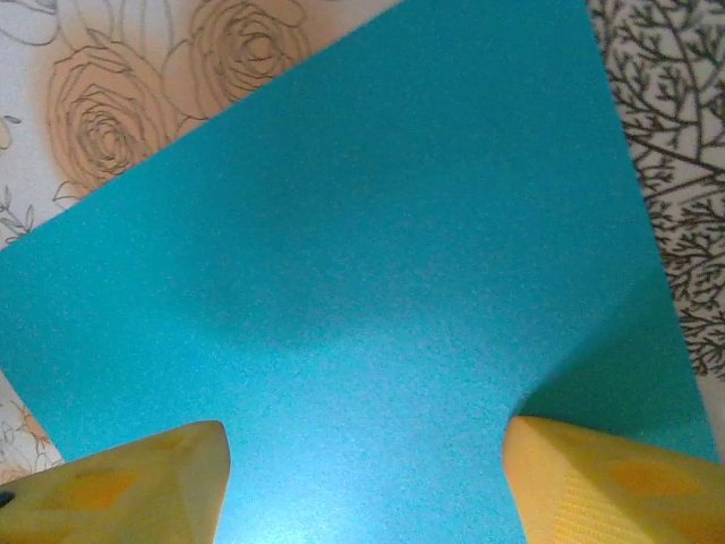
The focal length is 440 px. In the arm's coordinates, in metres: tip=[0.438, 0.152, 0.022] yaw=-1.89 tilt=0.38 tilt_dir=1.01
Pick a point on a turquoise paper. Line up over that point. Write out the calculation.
Turquoise paper: at (397, 255)
Going straight down, the gripper lands at: (383, 417)
Offset right in the image ≈ 0.003 m
Offset up in the image ≈ 0.039 m
Image right, in the arm's axes = (cos(yaw), sin(yaw)) = (cos(-1.89), sin(-1.89)) = (-0.314, -0.949)
Image up, in the arm's axes = (-sin(yaw), cos(yaw)) = (0.949, -0.314)
Move = offset right · image right + offset up · image up = 0.003 · (-0.314, -0.949) + 0.039 · (0.949, -0.314) = (0.036, -0.015) m
New position = tip + move = (0.438, 0.152) + (0.036, -0.015) = (0.474, 0.137) m
Length of the move = √(0.036² + (-0.015)²) = 0.039 m
Lined up before moving (within 0.02 m)? 0.039 ≥ 0.02, so no
